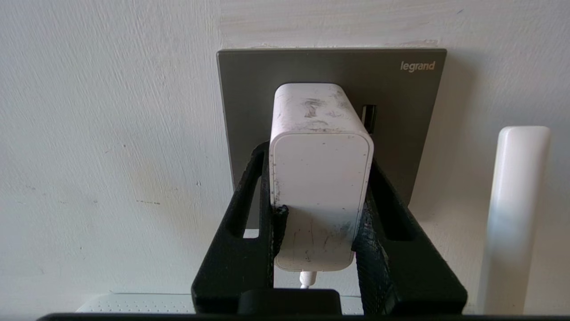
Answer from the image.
Q: Turn the image a quarter turn counterclockwise. Which of the dark grey wall socket or the white adapter would then be further left?
a) the dark grey wall socket
b) the white adapter
A: a) the dark grey wall socket
Q: Which side of the dark grey wall socket do I nudge, left or right, so it ends up farther from the middle of the image?
a) left
b) right
A: a) left
